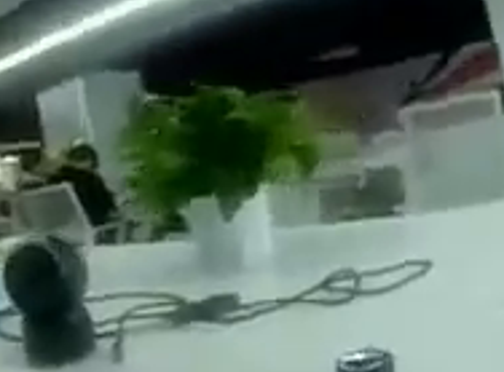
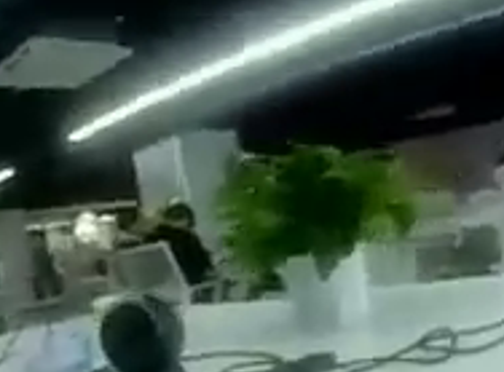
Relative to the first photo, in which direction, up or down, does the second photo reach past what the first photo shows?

Up

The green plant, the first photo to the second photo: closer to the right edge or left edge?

Right edge

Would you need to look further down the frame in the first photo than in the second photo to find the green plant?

No

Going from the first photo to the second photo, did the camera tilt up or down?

Up

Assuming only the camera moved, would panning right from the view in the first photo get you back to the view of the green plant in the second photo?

No

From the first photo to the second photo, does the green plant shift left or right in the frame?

Right

